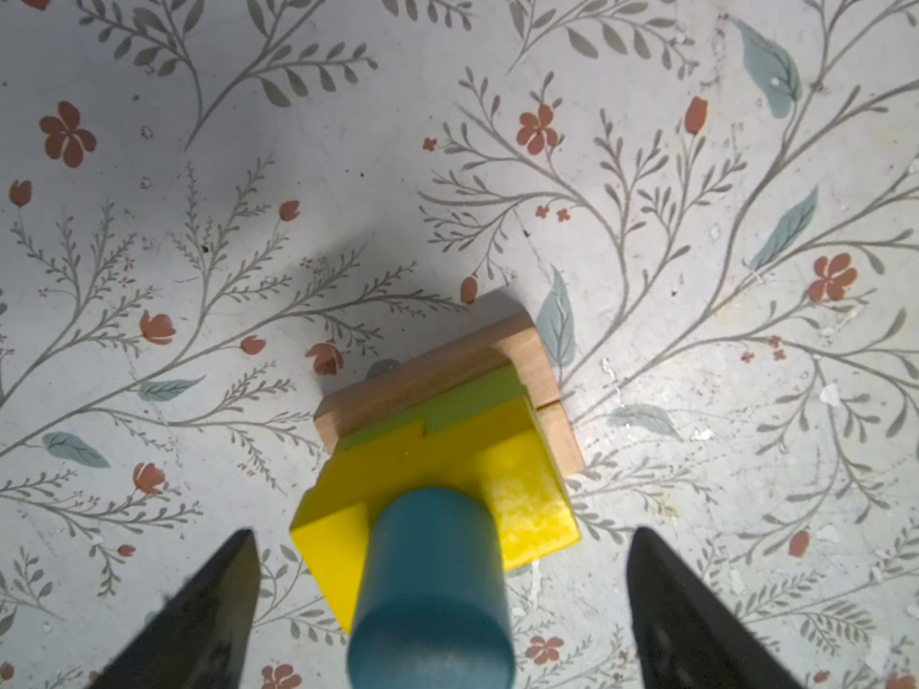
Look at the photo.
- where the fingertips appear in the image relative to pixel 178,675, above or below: above
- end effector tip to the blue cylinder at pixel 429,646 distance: 0.6 inches
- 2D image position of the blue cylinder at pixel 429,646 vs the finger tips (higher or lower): lower
